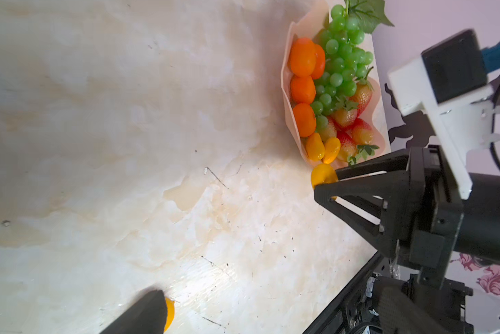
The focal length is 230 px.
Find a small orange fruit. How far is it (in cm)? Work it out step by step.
Pixel: (305, 116)
Edge pixels: (301, 103), (309, 135)
Apparent size = sqrt((309 - 301)^2 + (135 - 103)^2) = 33 px
Real size ≈ 4.2 cm
Depth = focal length * real size / apparent size = 230 * 4.2 / 33 = 29.3 cm
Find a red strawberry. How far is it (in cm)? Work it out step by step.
Pixel: (361, 128)
Edge pixels: (362, 119), (362, 144)
Apparent size = 144 - 119 = 25 px
Real size ≈ 3.9 cm
Depth = focal length * real size / apparent size = 230 * 3.9 / 25 = 35.9 cm
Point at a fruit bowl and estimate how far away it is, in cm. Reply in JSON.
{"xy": [307, 28], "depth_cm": 30.3}
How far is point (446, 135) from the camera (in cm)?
14.3
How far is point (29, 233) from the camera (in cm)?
15.0
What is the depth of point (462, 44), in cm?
12.8
